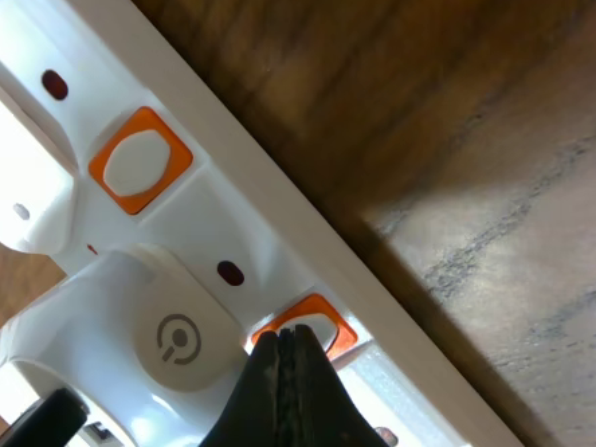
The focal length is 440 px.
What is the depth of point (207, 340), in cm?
8.4
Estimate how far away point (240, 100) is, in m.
0.102
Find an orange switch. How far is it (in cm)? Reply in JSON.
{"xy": [144, 157], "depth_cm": 9.4}
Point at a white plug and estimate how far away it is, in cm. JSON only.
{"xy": [4, 169], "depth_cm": 10.5}
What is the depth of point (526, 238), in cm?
9.0
